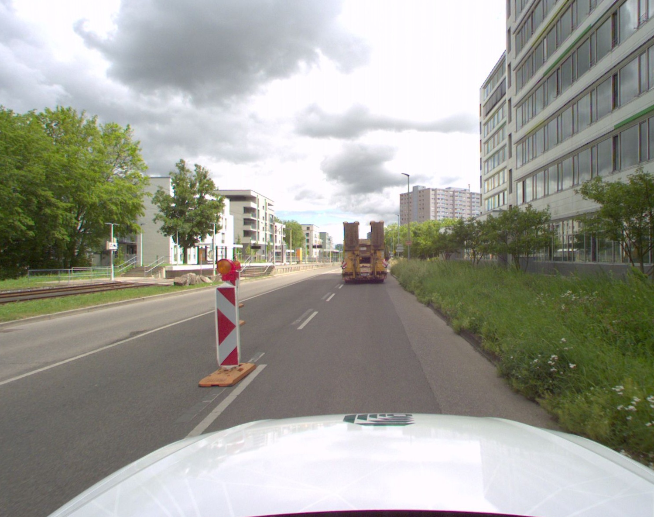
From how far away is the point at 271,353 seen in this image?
6.85m

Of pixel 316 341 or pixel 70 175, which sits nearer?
pixel 316 341

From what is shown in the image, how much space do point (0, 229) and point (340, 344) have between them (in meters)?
38.4

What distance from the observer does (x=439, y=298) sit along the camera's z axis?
1175 cm

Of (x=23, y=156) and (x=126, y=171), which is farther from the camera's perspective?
(x=126, y=171)

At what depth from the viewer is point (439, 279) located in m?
13.4

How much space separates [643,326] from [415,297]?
10.5m

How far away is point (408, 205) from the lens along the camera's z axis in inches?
1374

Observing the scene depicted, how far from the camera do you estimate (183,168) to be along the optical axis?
5565 centimetres

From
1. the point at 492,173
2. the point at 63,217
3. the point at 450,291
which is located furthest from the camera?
the point at 492,173

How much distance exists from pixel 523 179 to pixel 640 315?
109 feet

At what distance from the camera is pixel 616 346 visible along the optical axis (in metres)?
4.71

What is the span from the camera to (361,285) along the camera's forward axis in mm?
22824

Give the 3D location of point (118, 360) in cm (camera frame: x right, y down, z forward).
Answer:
(-314, 155, 693)

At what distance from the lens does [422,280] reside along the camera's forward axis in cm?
1528

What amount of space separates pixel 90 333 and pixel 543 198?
30.2m

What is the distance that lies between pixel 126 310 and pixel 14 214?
29987 mm

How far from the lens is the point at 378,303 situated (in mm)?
13985

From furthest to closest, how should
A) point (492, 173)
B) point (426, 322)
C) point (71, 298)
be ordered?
point (492, 173), point (71, 298), point (426, 322)

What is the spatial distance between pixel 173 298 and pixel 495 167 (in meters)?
60.5

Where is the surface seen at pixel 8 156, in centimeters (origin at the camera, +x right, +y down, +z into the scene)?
(-2396, -769, 3519)

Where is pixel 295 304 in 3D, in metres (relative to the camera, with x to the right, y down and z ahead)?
(-0.97, 1.52, 14.57)

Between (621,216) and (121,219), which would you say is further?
(121,219)
